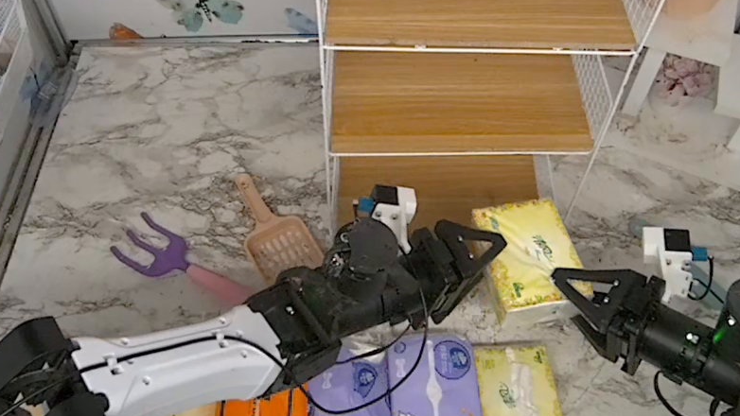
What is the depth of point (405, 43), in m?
0.67
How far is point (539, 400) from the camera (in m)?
0.81
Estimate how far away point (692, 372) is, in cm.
64.5
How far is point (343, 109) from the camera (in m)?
0.84
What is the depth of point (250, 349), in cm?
56.7
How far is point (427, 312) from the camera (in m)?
0.71
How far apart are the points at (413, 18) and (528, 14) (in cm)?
11.2
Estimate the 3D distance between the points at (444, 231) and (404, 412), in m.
0.23
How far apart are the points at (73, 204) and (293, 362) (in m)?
0.58
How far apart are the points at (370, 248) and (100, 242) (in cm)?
53.2
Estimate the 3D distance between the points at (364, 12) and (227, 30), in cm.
61.5
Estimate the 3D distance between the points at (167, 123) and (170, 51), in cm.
15.8
